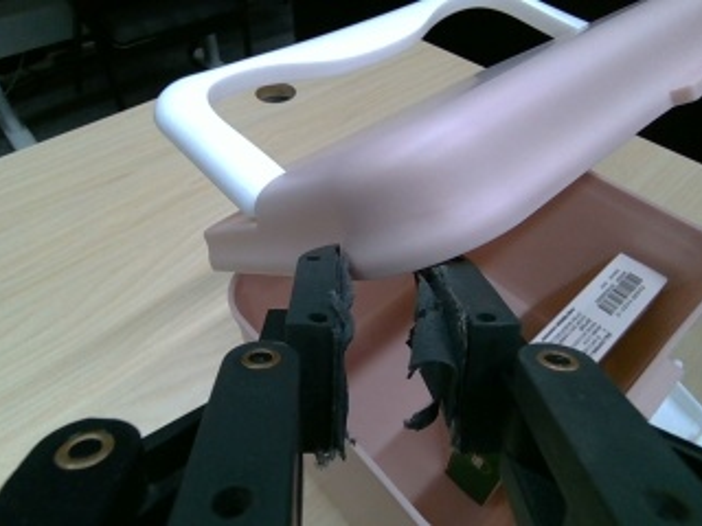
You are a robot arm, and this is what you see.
Question: Depth-wise, the surface at x=117, y=132 or the surface at x=413, y=75: which comes first?
Answer: the surface at x=117, y=132

Question: What's the distance to the surface at x=47, y=88 from the camera position (centimetres)?
Answer: 175.4 centimeters

Question: How far off is the surface at x=47, y=88 from the surface at x=413, y=75 (centimetres)?
Answer: 172.1 centimeters

Question: At what distance from the camera does the surface at x=38, y=79 appear (centimetres)?
Answer: 178.2 centimeters

Question: Estimate the distance from the camera to the surface at x=360, y=108. I need it in centimetres.
Answer: 56.1 centimeters

Question: What depth would a depth sensor at the camera report for the surface at x=650, y=338 (centimetres)?
Answer: 25.9 centimeters

